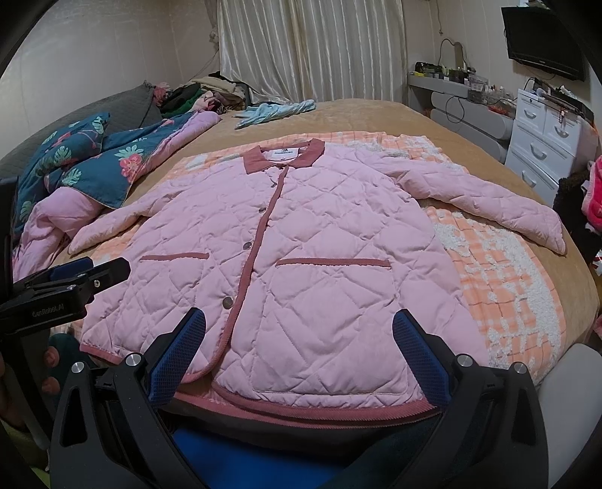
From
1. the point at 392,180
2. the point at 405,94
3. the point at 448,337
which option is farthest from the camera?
the point at 405,94

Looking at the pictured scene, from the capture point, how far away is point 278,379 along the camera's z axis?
18.1 centimetres

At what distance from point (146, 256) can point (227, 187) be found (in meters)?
0.246

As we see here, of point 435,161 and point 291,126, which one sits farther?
point 291,126

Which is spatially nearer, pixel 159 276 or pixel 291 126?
pixel 159 276

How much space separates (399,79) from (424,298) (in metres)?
3.112

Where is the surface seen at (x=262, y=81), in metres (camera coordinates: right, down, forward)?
(-0.454, -2.048, 2.303)

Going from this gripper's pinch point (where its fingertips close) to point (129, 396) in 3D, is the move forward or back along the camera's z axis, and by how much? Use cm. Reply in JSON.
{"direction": "back", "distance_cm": 8.6}

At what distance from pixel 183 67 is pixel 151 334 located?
343.8cm

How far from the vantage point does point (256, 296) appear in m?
0.246

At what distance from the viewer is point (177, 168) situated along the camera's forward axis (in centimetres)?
79.5

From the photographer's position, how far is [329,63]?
2.111 meters

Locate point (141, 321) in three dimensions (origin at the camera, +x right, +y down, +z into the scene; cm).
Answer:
(-20.0, 9.5, 23.1)

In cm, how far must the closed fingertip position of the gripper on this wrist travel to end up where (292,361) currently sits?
8.7

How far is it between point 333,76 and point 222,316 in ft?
9.767

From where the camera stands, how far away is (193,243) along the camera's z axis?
335mm

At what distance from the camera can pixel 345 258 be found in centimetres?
27.2

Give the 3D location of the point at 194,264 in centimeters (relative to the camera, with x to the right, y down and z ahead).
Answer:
(-14.2, 2.4, 29.1)

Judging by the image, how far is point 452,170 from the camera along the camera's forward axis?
1.384 feet

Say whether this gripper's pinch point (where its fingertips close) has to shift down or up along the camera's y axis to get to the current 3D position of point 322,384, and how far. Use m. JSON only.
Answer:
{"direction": "down", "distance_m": 0.082}

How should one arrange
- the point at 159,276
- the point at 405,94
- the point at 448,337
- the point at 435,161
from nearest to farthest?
the point at 448,337
the point at 159,276
the point at 435,161
the point at 405,94

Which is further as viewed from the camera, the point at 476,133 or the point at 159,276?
the point at 476,133

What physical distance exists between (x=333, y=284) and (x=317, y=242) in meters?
0.079

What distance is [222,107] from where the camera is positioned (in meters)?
1.979

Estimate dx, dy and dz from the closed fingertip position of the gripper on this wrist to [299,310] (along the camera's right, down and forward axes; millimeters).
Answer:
(-1, 26, 92)

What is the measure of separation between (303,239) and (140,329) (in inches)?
9.78

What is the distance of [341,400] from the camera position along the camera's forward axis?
16.6cm
